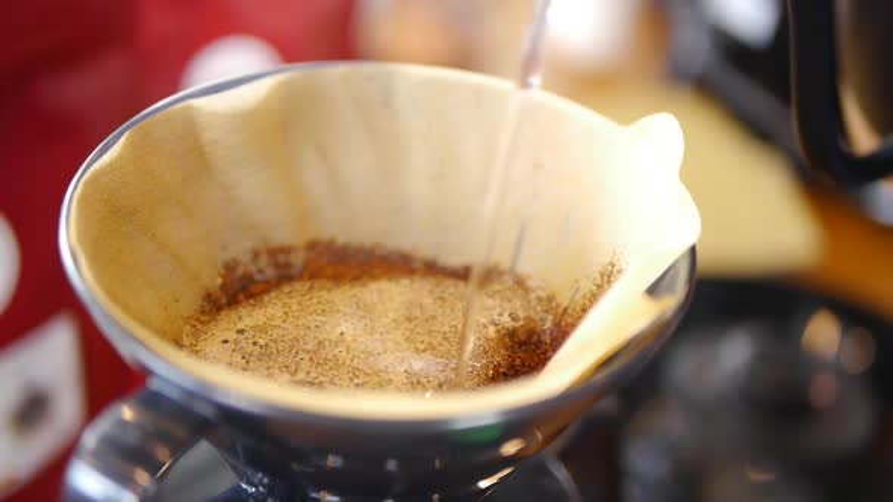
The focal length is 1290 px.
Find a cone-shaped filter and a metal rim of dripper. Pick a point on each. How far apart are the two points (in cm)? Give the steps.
Cone-shaped filter: pixel (373, 195), depth ≈ 27.4 cm
Metal rim of dripper: pixel (277, 410), depth ≈ 19.7 cm
Offset across the image ≈ 3.7 cm
Depth offset = 27.4 − 19.7 = 7.7 cm
Straight-line distance = √(offset across the image² + depth offset²) = √(3.7² + 7.7²) = 8.5 cm
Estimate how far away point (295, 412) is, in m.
0.20
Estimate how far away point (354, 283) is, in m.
0.27
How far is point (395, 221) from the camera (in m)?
0.28
